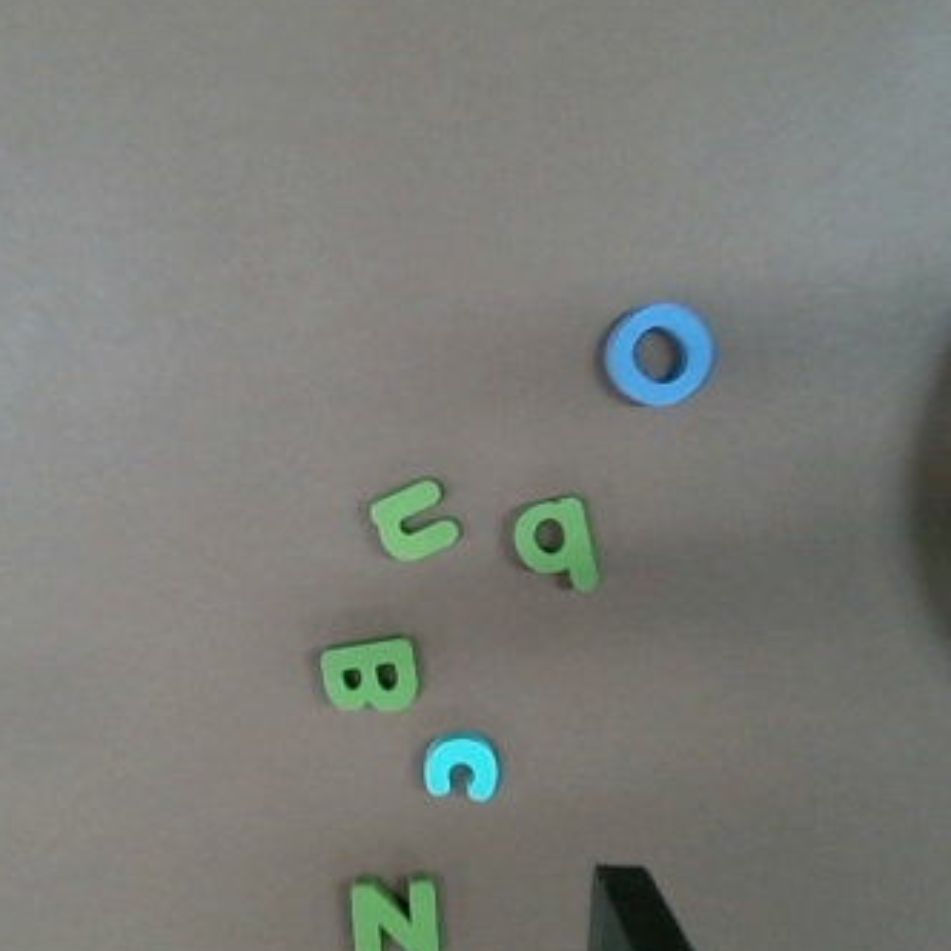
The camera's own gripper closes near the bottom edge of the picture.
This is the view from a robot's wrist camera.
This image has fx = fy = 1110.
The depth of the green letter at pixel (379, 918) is 15 inches.
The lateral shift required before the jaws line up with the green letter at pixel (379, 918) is 1 inch to the right.
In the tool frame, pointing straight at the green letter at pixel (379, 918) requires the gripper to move down.
